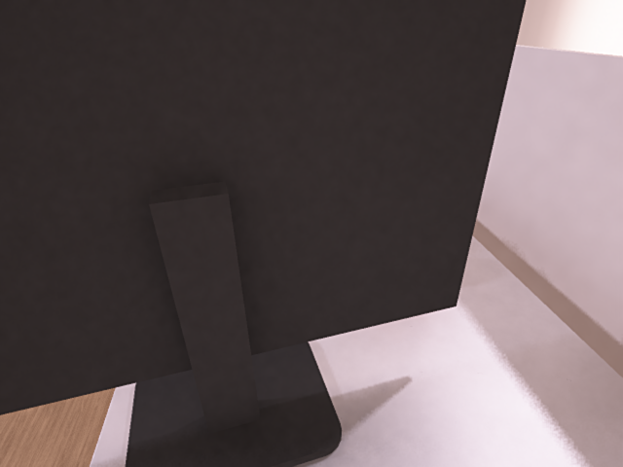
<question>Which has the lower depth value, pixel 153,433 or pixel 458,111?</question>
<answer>pixel 458,111</answer>
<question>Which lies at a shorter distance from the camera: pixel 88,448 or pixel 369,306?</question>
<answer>pixel 369,306</answer>
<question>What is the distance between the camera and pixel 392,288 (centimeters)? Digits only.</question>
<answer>41</answer>
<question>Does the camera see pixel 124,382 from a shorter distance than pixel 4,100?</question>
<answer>nope</answer>
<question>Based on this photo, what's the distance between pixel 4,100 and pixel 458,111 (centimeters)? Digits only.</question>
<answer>33</answer>
